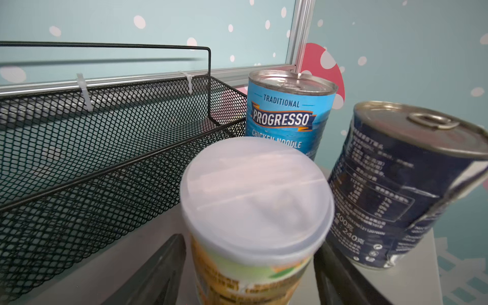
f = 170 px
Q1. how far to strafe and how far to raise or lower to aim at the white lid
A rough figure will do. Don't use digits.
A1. Right zero centimetres, up four centimetres.

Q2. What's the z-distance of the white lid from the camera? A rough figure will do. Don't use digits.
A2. Six centimetres.

